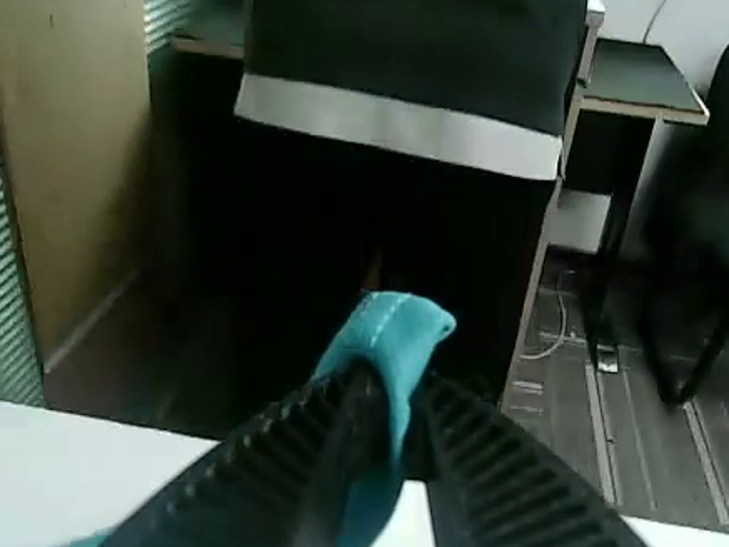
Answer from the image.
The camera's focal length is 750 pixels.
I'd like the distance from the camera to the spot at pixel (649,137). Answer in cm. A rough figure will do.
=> 195
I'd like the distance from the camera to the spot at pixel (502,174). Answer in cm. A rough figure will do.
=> 83
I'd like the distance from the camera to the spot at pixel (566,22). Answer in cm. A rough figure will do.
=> 79
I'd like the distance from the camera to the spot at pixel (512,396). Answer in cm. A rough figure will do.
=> 180
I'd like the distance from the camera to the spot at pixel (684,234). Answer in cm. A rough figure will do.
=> 184
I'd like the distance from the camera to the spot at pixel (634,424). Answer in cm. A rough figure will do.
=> 174
